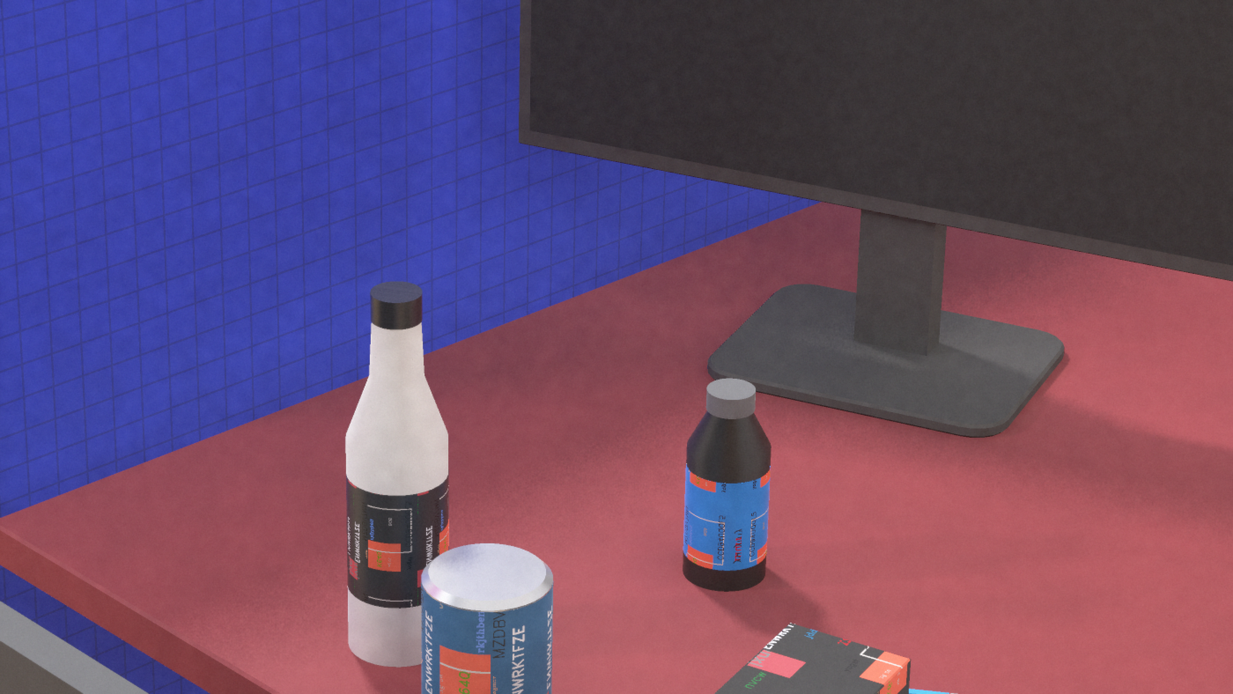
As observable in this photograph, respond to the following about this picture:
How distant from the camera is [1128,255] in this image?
2.355m

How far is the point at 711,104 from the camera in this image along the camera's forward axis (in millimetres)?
2444

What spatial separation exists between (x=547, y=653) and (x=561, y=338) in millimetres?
557

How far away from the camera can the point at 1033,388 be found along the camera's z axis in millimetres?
2422

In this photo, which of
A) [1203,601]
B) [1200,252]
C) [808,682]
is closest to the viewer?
[808,682]

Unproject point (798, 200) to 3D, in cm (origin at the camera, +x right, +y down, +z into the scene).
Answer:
(14.9, -12.0, 287.7)

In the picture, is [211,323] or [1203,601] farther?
[211,323]

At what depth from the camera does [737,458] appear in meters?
2.134

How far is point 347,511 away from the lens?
206.1 centimetres

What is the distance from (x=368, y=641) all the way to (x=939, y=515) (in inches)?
16.07

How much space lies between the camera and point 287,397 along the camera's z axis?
8.307 feet

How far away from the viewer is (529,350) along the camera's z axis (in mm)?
2478

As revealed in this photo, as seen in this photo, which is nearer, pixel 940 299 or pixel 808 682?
pixel 808 682

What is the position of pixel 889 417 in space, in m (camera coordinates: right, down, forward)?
(0.186, 0.048, 2.387)

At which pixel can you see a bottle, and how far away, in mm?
(394, 484), 2029 mm

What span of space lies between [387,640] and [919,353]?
0.549 m

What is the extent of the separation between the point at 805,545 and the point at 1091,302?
44.4 cm

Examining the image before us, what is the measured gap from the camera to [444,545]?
6.784ft
